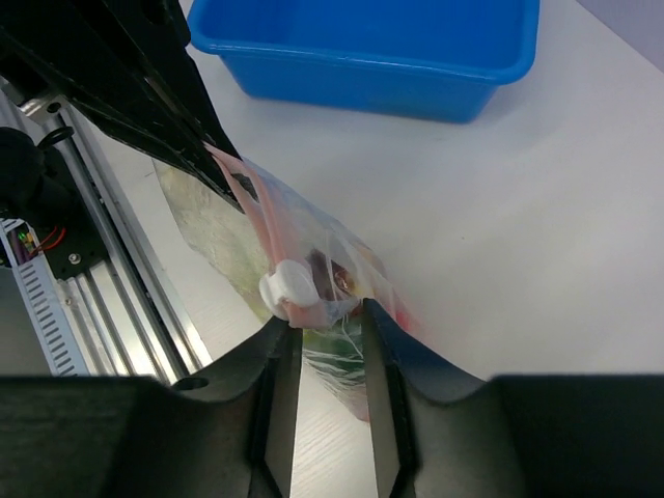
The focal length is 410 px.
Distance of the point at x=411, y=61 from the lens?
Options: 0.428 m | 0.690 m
0.428 m

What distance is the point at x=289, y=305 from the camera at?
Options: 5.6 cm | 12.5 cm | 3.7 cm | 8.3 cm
12.5 cm

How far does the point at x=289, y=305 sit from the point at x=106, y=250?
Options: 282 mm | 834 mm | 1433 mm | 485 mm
485 mm

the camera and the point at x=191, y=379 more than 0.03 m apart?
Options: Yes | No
Yes

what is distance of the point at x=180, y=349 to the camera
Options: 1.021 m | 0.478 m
0.478 m

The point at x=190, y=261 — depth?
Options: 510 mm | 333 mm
510 mm

